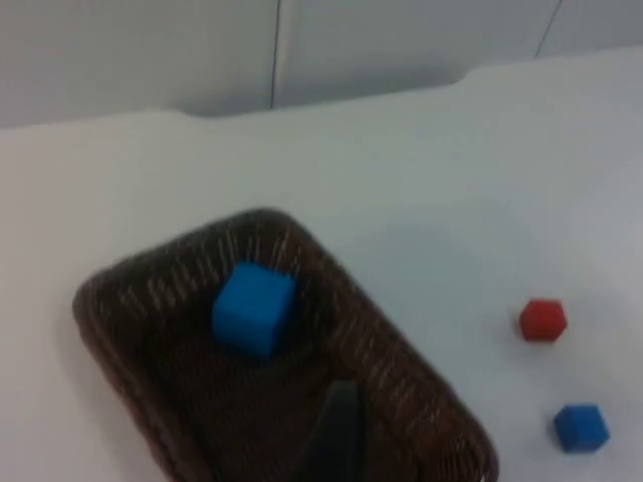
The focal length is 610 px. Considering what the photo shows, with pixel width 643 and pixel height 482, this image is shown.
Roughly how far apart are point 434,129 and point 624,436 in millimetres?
403

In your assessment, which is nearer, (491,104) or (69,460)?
(69,460)

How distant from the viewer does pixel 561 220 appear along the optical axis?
2.214 ft

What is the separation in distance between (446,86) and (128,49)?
0.41 meters

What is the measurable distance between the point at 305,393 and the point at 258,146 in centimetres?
31.2

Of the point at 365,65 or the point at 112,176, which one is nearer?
the point at 112,176

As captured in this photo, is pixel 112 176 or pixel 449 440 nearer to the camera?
pixel 449 440

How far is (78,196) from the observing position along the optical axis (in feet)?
1.99

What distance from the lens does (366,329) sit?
0.47 meters

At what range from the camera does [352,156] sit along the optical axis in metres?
0.70

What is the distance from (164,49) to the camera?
2.141ft

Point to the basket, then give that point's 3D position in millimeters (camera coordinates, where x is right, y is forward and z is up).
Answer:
[403,351], at (58, 455, -74)

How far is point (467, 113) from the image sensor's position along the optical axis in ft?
2.57

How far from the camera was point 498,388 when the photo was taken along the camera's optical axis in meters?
0.53

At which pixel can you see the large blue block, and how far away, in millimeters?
(252,308), 466 millimeters

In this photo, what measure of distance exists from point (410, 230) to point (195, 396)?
280mm

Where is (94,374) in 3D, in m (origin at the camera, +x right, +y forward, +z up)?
(-0.180, 0.485, -0.096)

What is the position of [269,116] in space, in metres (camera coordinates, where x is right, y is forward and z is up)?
(-0.065, 0.727, 0.159)

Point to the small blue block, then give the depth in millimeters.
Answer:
[581,427], 481 millimeters

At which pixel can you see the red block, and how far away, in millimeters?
[543,319], 547 millimeters

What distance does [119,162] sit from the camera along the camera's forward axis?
0.64 m
